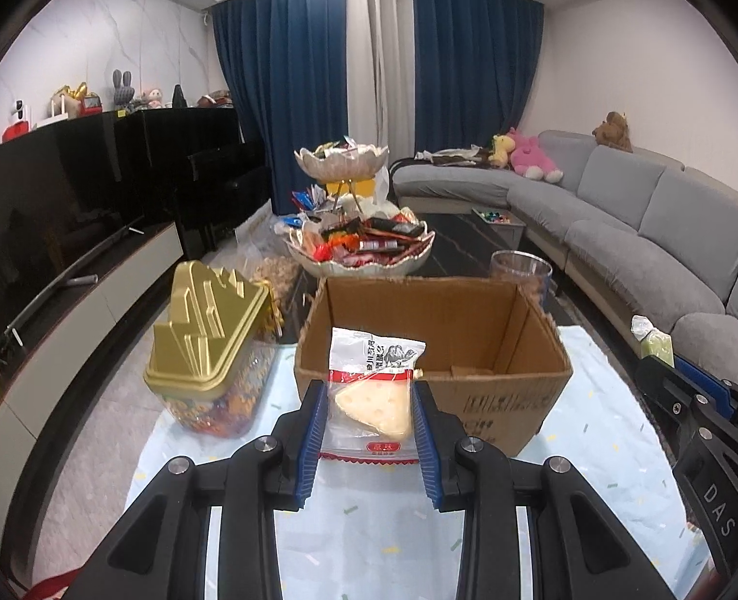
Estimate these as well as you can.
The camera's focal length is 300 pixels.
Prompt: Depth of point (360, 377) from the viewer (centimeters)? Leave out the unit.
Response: 12.3

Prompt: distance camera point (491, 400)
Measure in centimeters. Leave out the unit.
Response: 21.8

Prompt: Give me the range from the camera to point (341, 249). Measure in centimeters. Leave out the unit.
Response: 53.0

